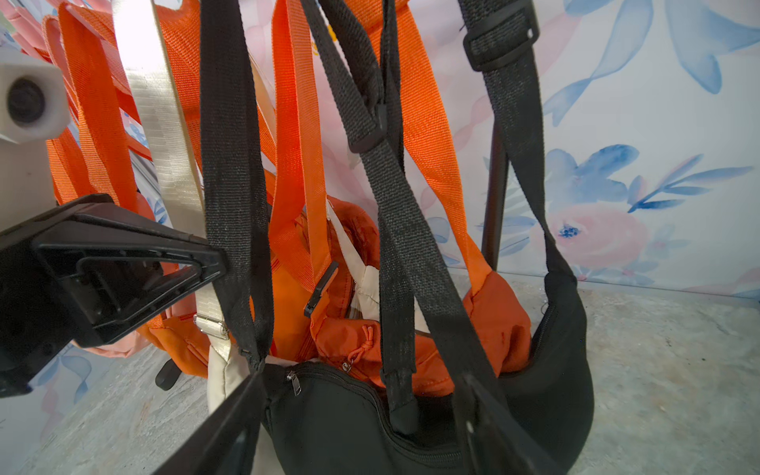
The lateral shift required before the jaws line up with the zipper at [325, 373] is 5 centimetres to the left.
In this image, the depth of the zipper at [325, 373] is roughly 32 centimetres.
